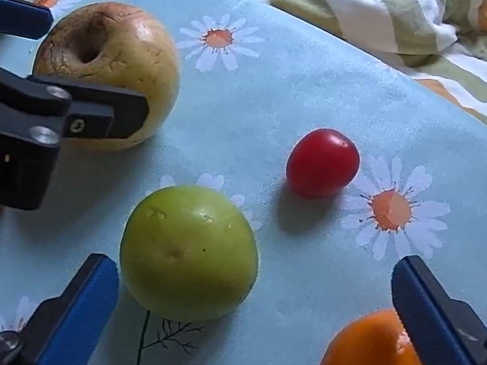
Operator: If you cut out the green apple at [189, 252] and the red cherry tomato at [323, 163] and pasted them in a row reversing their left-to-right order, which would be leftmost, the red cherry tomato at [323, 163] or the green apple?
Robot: The red cherry tomato.
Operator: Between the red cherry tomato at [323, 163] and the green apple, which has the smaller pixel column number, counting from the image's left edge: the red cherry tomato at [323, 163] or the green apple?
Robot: The green apple.
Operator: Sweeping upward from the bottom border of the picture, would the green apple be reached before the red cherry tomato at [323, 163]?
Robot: Yes.
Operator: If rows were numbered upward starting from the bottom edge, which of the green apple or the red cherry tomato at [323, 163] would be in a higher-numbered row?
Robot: The red cherry tomato.
